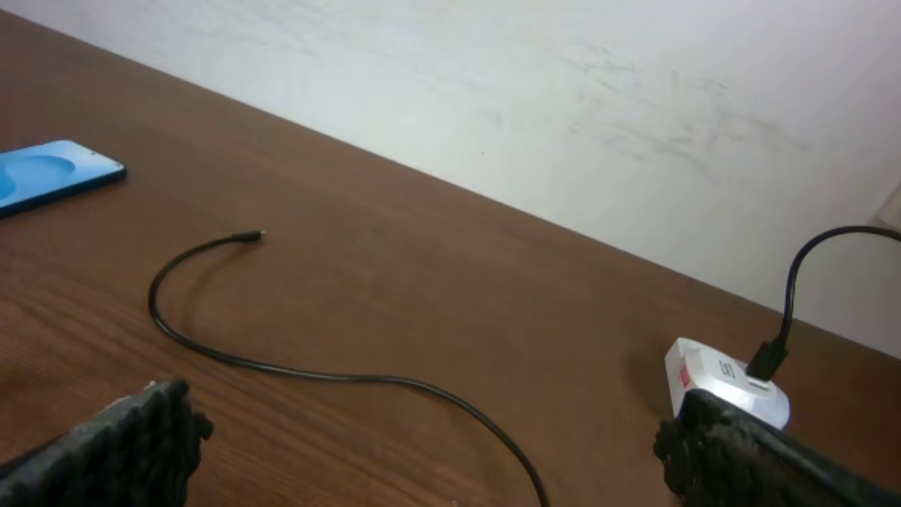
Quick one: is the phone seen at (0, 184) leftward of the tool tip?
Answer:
Yes
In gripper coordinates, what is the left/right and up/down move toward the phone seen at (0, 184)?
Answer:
Left: 330 millimeters, down: 58 millimeters
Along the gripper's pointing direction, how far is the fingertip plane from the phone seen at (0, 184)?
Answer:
280 millimeters
